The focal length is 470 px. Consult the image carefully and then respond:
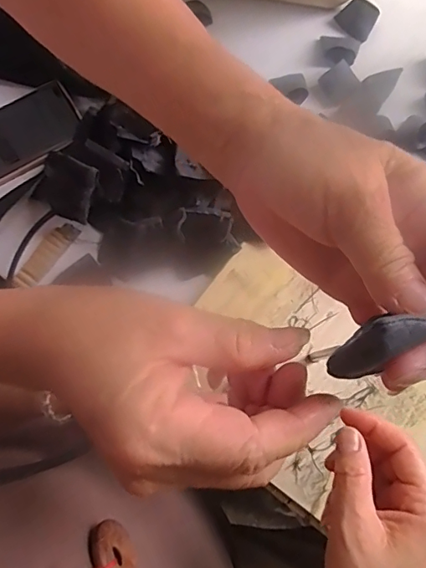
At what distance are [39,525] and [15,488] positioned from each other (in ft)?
0.070

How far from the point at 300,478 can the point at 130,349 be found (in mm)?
272

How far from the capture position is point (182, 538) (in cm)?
38.6

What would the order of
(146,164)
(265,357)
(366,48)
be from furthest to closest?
(366,48) → (146,164) → (265,357)

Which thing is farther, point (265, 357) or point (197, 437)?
point (265, 357)

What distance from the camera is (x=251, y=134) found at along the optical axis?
19.0 cm

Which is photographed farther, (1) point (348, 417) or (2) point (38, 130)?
(2) point (38, 130)

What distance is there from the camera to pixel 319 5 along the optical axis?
0.503 m

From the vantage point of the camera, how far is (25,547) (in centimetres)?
23.2

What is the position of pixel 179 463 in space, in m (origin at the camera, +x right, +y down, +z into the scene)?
(-0.010, 0.057, 0.158)

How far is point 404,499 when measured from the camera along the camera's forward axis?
0.273m

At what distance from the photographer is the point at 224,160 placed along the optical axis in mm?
206

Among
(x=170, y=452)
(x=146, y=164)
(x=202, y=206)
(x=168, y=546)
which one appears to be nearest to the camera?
(x=170, y=452)

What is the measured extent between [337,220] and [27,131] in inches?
18.07

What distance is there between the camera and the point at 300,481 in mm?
386

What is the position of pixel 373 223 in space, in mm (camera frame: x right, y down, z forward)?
(56, -21, 161)

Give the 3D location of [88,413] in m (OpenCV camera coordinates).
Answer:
(-0.041, 0.043, 0.165)

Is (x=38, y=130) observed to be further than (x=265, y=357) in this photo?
Yes

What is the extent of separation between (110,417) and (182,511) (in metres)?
0.289

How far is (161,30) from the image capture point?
211mm

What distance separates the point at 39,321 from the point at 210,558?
1.063 feet

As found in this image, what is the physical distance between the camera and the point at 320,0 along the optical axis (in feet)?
1.634

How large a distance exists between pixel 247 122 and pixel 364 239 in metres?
0.071
